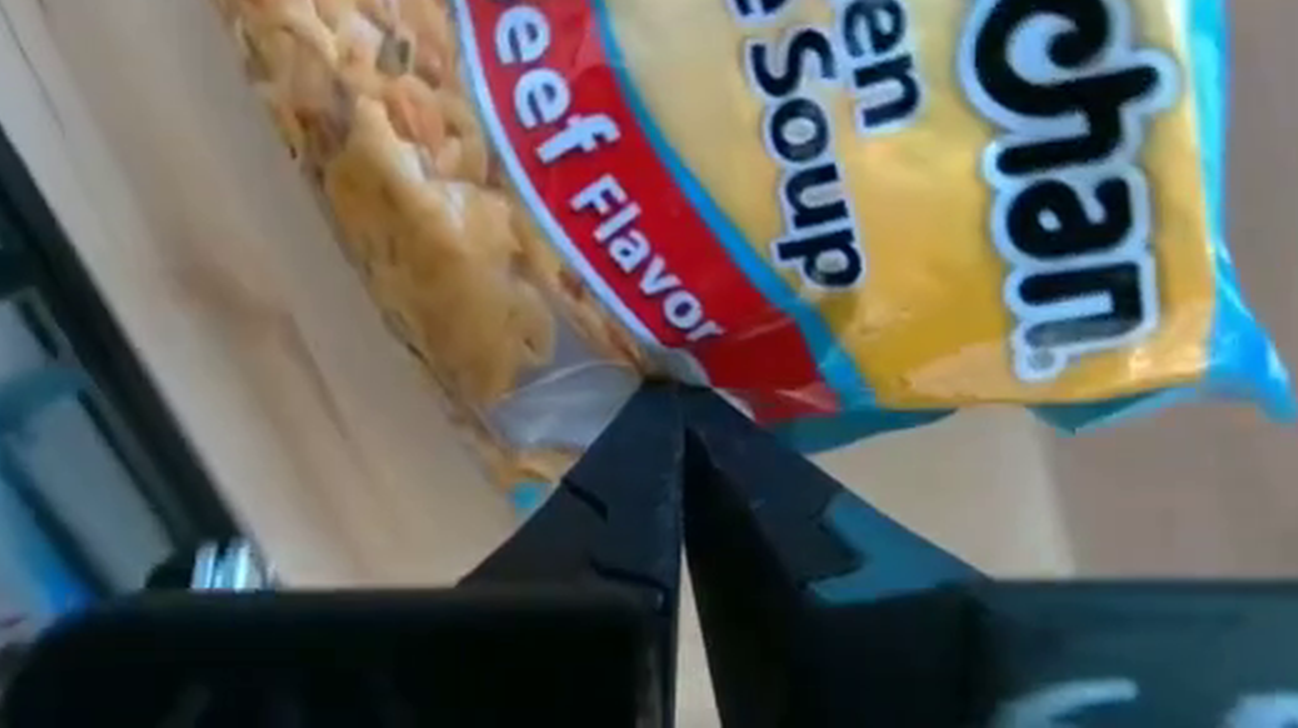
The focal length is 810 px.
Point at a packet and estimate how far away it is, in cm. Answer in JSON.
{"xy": [741, 98], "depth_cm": 9.0}
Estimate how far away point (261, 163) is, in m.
0.154
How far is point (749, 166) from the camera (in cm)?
9.2
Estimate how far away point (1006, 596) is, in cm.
3.6
